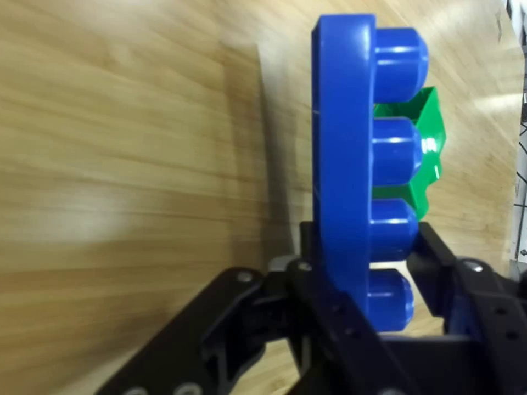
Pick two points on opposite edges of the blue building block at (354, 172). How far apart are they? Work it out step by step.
True size ≈ 3.7 cm
Edge pixels: (313, 172), (415, 172)
Apparent size = 415 - 313 = 102 px
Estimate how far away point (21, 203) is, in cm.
9.1
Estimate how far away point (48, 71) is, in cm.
9.3
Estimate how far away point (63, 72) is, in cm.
9.6
